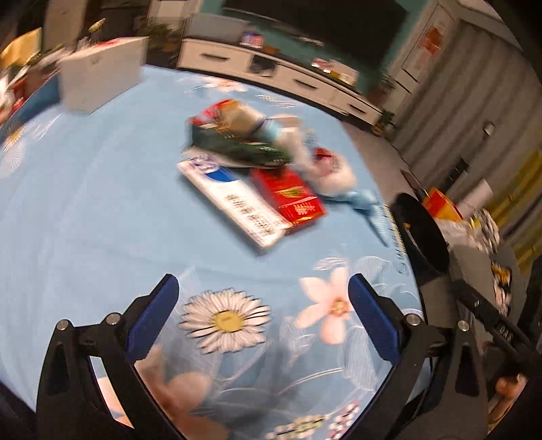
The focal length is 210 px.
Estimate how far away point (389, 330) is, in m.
0.061
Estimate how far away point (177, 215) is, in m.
0.201
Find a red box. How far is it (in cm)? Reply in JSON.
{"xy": [281, 187], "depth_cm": 24.8}
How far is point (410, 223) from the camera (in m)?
0.463
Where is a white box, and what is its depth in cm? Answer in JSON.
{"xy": [111, 73], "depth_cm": 23.9}
